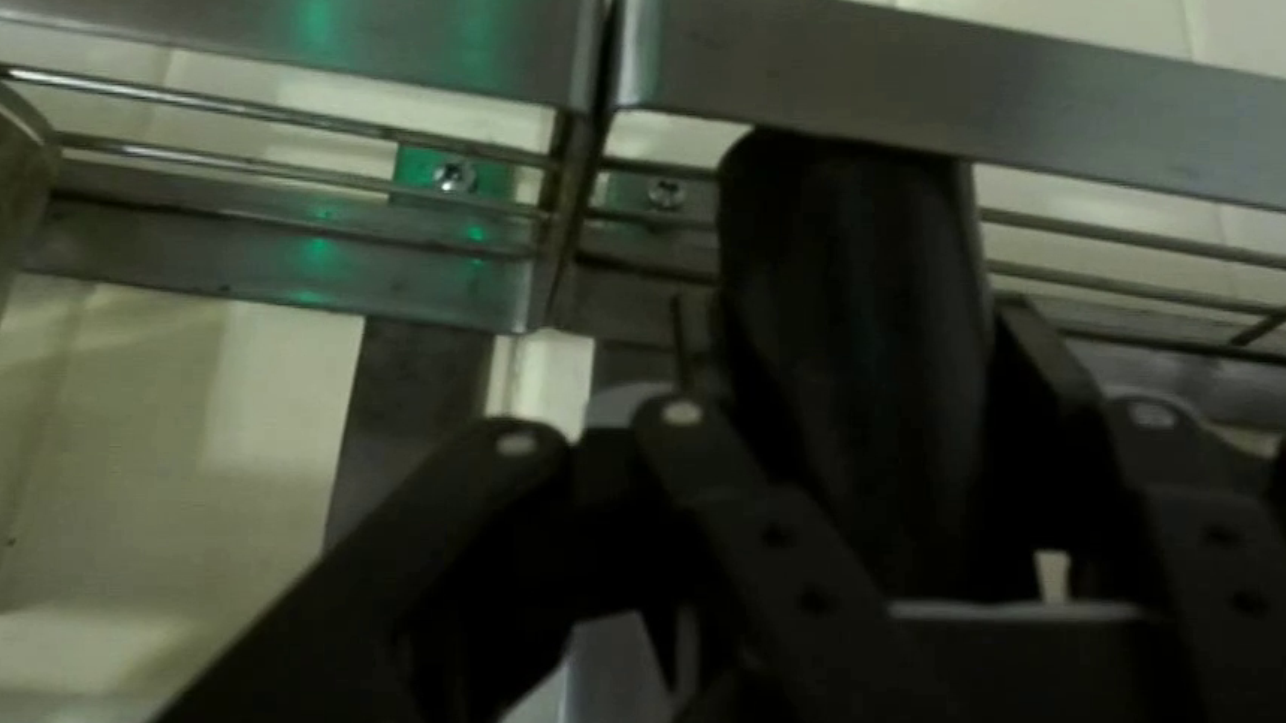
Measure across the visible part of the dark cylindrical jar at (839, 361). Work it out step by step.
True span ≈ 3.5 cm
Opposite edges: (720, 357), (989, 368)
Span in the image = √((989 - 720)² + (368 - 357)²) = 269 px
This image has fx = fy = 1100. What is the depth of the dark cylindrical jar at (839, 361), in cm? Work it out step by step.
Depth = focal length · true span / span in the image = 1100 · 3.5 / 269 = 14.3 cm
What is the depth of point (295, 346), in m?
0.21
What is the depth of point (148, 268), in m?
0.21
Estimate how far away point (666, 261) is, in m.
0.22
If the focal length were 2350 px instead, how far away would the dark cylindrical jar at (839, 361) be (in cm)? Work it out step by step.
Depth = focal length · true span / span in the image = 2350 · 3.5 / 269 = 30.6 cm
